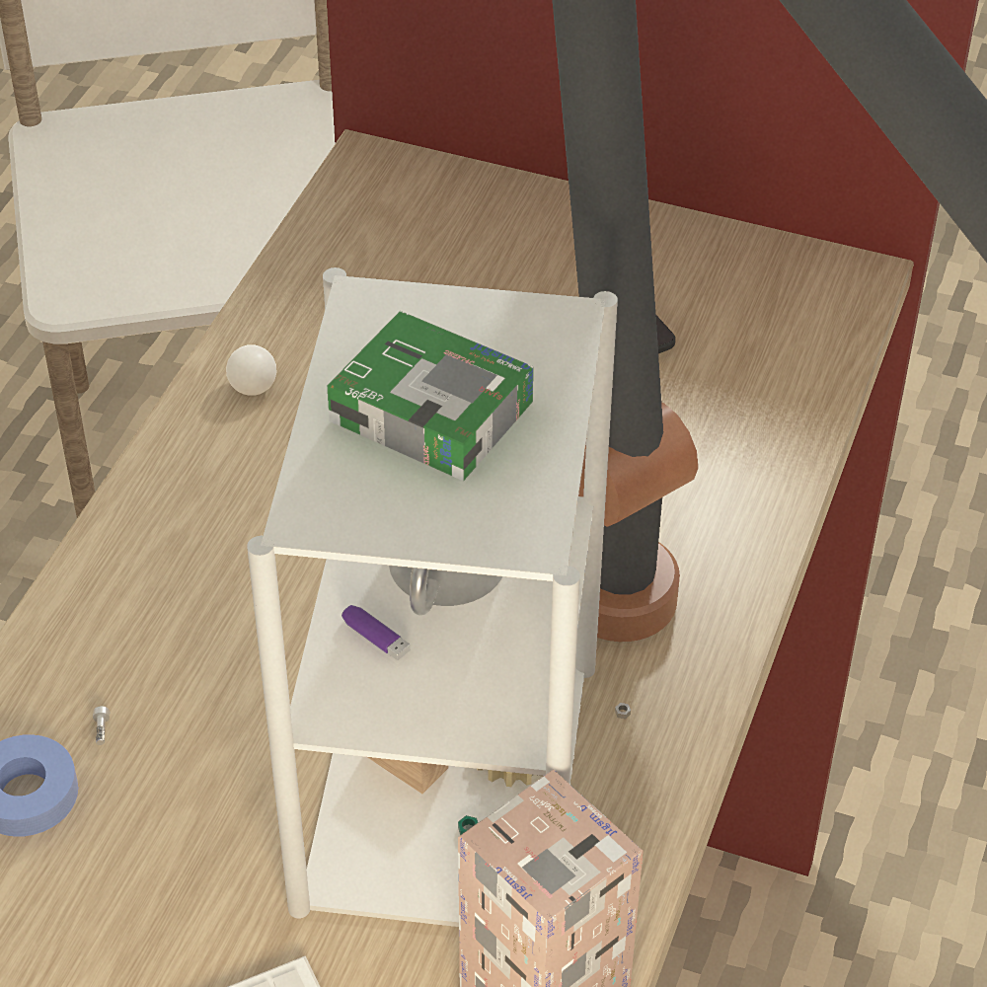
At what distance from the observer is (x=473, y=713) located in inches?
50.97

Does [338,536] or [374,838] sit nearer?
[338,536]

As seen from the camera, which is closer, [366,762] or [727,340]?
[366,762]

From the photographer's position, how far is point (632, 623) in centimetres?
154.3

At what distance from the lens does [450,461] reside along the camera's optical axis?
3.883 feet

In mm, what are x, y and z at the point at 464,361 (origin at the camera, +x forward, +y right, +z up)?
(1213, -16, 73)

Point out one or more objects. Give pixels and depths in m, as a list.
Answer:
- plug (375, 632): 1.325 m

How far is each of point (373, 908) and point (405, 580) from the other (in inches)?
8.61

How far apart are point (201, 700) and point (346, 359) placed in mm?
366

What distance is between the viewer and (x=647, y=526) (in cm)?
150.2

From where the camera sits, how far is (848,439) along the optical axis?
1.71m

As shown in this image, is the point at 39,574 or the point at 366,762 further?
the point at 39,574

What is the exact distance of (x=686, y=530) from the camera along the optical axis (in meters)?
1.64

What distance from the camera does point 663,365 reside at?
1.76 m

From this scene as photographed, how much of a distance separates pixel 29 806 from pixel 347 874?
216 millimetres

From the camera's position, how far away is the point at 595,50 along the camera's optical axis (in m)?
1.27

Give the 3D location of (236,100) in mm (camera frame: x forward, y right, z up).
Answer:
(2774, -326, 499)

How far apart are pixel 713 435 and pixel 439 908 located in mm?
483
